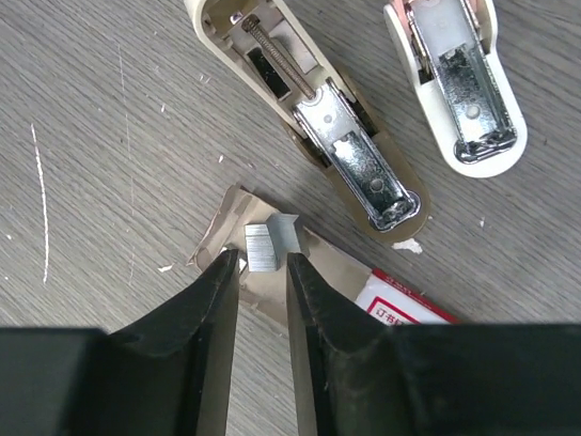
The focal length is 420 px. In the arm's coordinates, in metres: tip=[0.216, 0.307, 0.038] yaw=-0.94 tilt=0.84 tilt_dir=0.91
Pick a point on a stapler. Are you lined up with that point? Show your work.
Stapler: pixel (440, 16)
Where the gripper would land, going straight down: (275, 252)
Gap right in the picture ≈ 0.056 m
Gap up in the picture ≈ 0.079 m
Picture right, in the arm's axes = (cos(yaw), sin(yaw)) = (cos(-0.94), sin(-0.94)) = (0.590, -0.808)
Picture up, in the arm's axes = (-sin(yaw), cos(yaw)) = (0.808, 0.590)
Move = gap right * picture right + gap up * picture up = 0.056 * (0.590, -0.808) + 0.079 * (0.808, 0.590) = (0.097, 0.001) m
New position = tip + move = (0.216, 0.307) + (0.097, 0.001) = (0.313, 0.308) m
Length of the move = sqrt(0.097^2 + 0.001^2) = 0.097 m
Lined up (within 0.02 m)? 0.097 >= 0.02, so no
